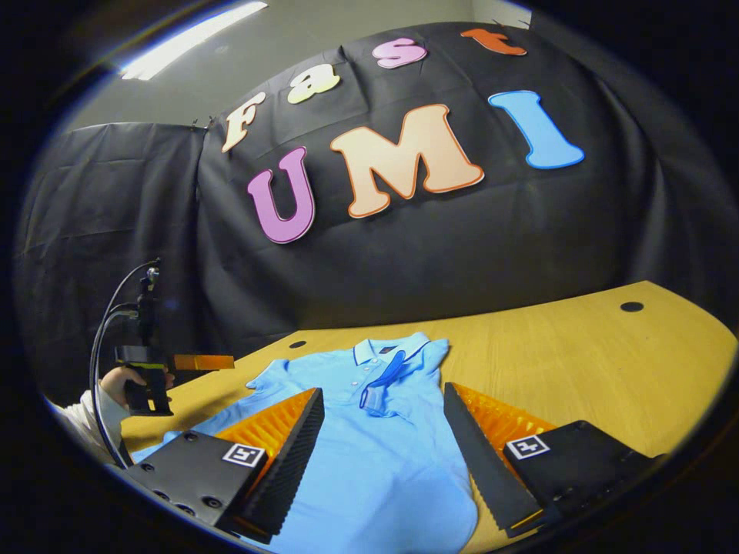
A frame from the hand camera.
The depth at the surface at [289, 168] is 27 inches.
The depth at the surface at [513, 221] is 19 inches.
Straight-line distance, the surface at [414, 239] to the surface at [302, 104]: 28 inches.
From where the picture was taken, the surface at [399, 231] is about 24 inches away.
Of the surface at [414, 239] and the surface at [250, 264], the camera is closer to the surface at [414, 239].
Comparing the surface at [302, 104] and the surface at [278, 412], the more distant object is the surface at [302, 104].
The actual distance between the surface at [289, 168] and the surface at [399, 231] is close to 17 inches.
distance from the surface at [278, 412] to the surface at [513, 221] is roughly 23 inches
